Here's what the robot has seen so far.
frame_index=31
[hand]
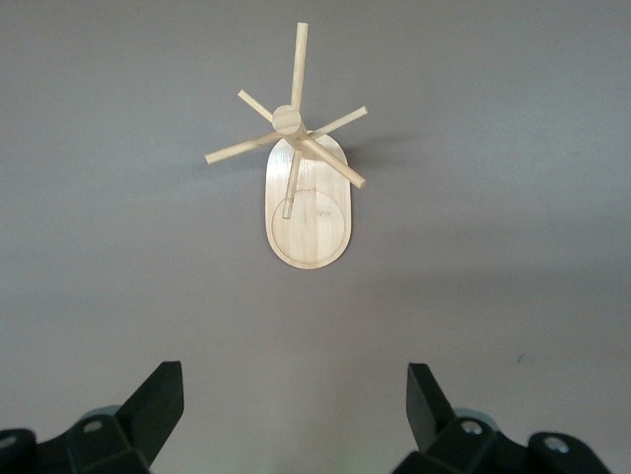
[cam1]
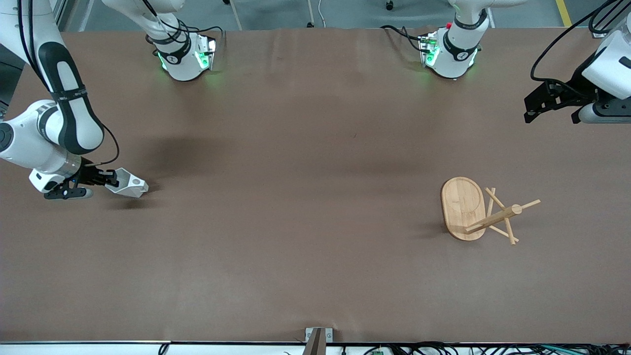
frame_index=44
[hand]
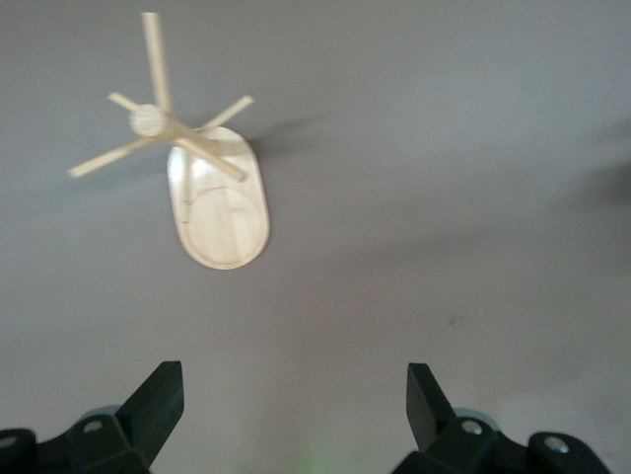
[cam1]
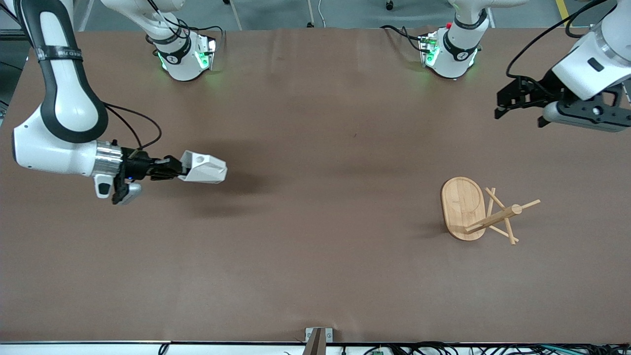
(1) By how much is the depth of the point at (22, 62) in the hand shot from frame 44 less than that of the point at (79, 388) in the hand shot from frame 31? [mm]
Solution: 138
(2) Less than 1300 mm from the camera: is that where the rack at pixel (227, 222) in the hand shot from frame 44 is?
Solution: yes
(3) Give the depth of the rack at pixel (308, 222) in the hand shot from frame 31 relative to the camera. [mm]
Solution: 612
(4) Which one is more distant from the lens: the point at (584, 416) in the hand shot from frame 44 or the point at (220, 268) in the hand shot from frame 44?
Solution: point at (584, 416) in the hand shot from frame 44
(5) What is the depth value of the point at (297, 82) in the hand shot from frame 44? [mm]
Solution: 581
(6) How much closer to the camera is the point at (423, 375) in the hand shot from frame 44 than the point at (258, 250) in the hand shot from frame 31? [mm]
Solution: 494
